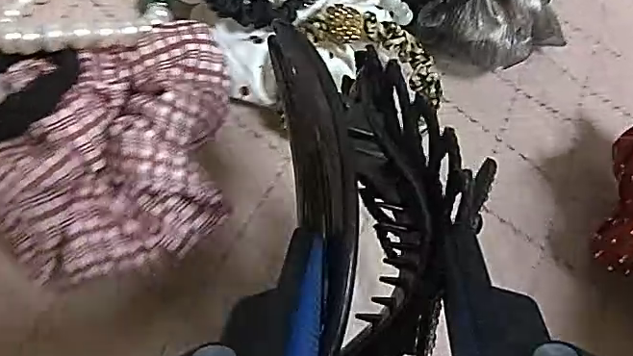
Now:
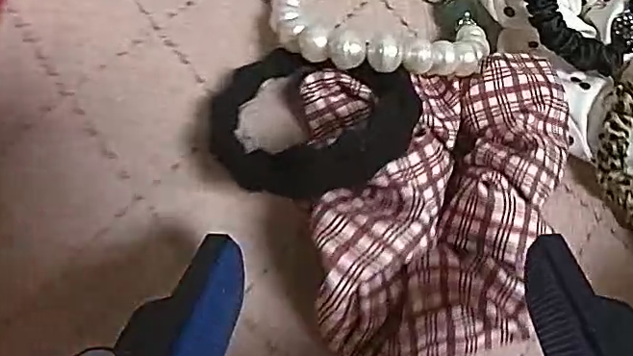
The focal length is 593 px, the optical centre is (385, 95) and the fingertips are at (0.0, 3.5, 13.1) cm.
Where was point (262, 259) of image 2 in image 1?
out of view
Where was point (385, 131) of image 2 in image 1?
[41, 94]
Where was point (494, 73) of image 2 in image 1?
[149, 39]
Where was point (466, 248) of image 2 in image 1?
[111, 180]
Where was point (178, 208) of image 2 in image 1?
out of view
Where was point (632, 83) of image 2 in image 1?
[301, 30]
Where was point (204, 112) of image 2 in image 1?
out of view
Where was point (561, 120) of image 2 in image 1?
[215, 70]
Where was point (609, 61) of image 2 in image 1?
[278, 15]
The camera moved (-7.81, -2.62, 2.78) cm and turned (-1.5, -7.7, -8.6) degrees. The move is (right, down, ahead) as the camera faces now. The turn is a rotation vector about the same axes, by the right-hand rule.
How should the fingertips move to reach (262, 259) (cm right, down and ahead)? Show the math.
Same point in image 1: out of view, so can't triangulate
Depth ≈ 14.1 cm
Right of the camera ≈ -3.1 cm
Down from the camera ≈ 4.1 cm
Offset = (right, down, depth) - fingertips = (-3.1, 4.1, 14.1) - (0.0, 3.5, 13.1) = (-3.1, 0.6, 1.0) cm
Between the fingers? maybe
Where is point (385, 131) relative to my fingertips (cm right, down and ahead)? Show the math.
Same point in image 1: (41, 94)
Lens distortion: too large to triangulate
Depth ≈ 13.7 cm
Right of the camera = (x - centre x) × depth / focal length = (385 - 385) × 13.7 / 593 = 0.0 cm
Down from the camera = (y - centre y) × depth / focal length = (131 - 95) × 13.7 / 593 = 0.8 cm
Offset = (right, down, depth) - fingertips = (0.0, 0.8, 13.7) - (0.0, 3.5, 13.1) = (0.0, -2.7, 0.6) cm
Between the fingers? no
